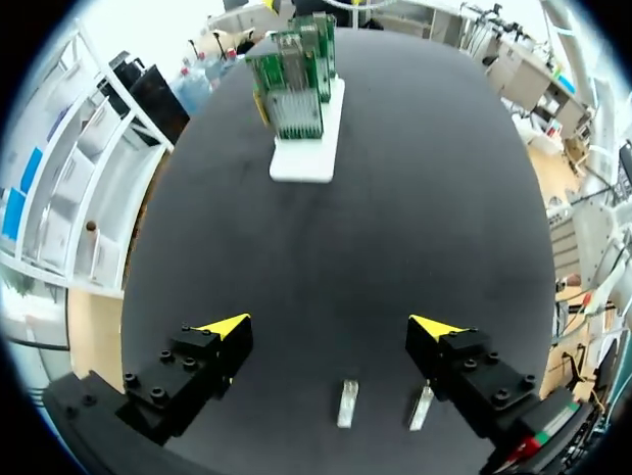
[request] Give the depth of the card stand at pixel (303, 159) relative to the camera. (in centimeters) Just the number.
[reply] 26.2
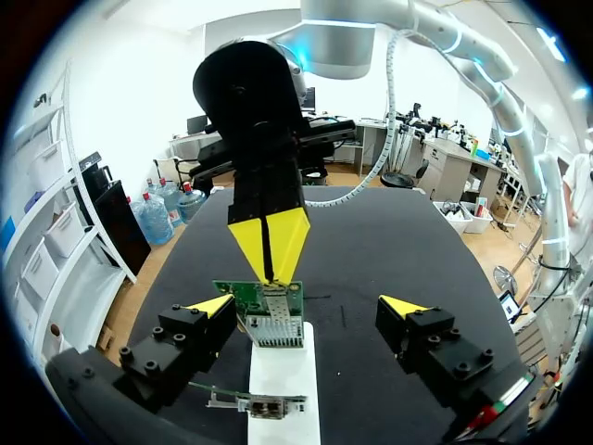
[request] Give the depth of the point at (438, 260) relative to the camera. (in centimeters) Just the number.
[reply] 33.0
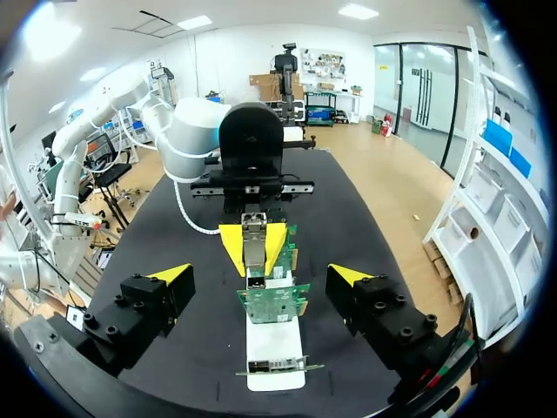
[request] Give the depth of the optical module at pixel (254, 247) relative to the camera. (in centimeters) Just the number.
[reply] 14.6
